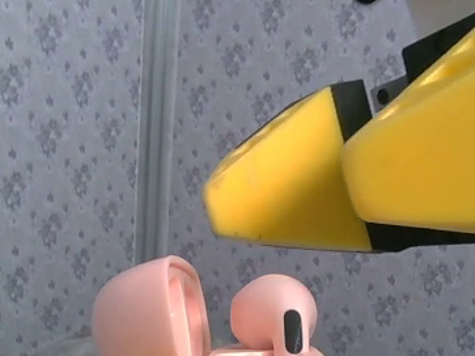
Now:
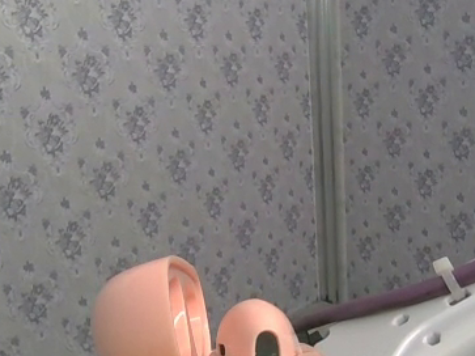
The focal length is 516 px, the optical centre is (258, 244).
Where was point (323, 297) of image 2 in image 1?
hidden
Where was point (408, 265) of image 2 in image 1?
[230, 276]
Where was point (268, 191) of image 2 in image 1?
[83, 183]
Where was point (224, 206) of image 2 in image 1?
[26, 195]
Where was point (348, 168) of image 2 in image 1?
[176, 167]
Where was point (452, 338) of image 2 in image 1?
out of view
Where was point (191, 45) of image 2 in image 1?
out of view
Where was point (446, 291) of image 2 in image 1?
moved
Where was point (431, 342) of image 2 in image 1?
out of view
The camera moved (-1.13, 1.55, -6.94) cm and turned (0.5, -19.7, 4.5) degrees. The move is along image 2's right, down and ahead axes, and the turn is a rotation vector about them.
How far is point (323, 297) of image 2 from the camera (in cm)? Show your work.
Match in image 1: hidden, so can't triangulate
Depth by eye ≈ 101.3 cm
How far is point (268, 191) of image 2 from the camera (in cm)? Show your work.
Match in image 1: (83, 183)
Lens distortion: small
With the camera's turn undone = (83, 183) rotated by (-0.5, 19.7, -4.5) degrees = (263, 197)
Shift in y = 197 − 191 = 6 px, too small to triangulate
Depth by eye ≈ 87.4 cm
